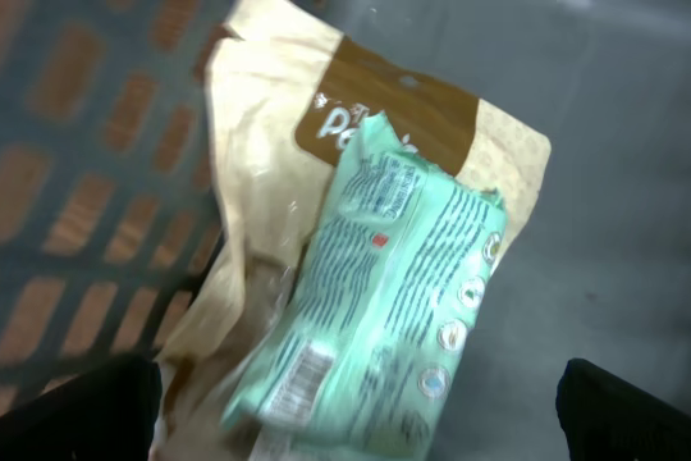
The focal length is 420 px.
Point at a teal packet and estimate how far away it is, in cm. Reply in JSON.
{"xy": [344, 384], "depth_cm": 14.7}
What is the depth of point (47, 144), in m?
0.113
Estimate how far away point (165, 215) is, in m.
0.165
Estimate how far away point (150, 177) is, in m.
0.151
